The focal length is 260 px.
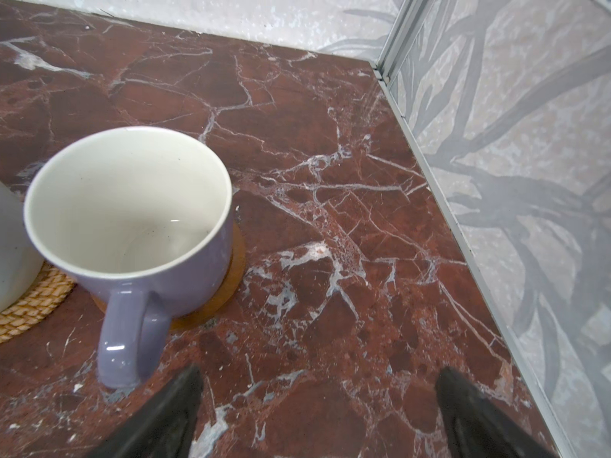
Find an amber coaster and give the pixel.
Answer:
(231, 273)

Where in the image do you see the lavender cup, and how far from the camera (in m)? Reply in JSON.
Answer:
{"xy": [137, 221], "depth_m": 0.194}

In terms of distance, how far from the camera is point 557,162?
266mm

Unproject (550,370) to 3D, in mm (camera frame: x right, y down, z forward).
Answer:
(275, 149, 278)

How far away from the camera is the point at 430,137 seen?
16.79 inches

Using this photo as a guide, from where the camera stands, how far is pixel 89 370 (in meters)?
0.17

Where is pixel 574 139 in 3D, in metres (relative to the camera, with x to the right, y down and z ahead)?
(0.273, -0.086, 0.253)

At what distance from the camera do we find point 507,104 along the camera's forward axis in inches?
12.25

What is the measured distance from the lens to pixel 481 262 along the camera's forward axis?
0.35m

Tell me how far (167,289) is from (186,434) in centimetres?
6.4

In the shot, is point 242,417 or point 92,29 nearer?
point 242,417

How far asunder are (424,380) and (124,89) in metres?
0.40

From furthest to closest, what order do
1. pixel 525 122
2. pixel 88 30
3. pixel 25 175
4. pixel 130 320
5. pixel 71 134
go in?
pixel 88 30
pixel 525 122
pixel 71 134
pixel 25 175
pixel 130 320

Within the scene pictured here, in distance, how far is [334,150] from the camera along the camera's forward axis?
0.32 meters

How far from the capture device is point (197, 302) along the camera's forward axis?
16.6 cm

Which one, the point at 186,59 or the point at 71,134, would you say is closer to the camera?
the point at 71,134

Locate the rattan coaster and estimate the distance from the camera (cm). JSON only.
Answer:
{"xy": [18, 317], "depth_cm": 17.2}

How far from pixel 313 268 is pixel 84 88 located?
29.3 cm

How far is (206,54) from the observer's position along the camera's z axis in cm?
35.0

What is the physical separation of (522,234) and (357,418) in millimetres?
277
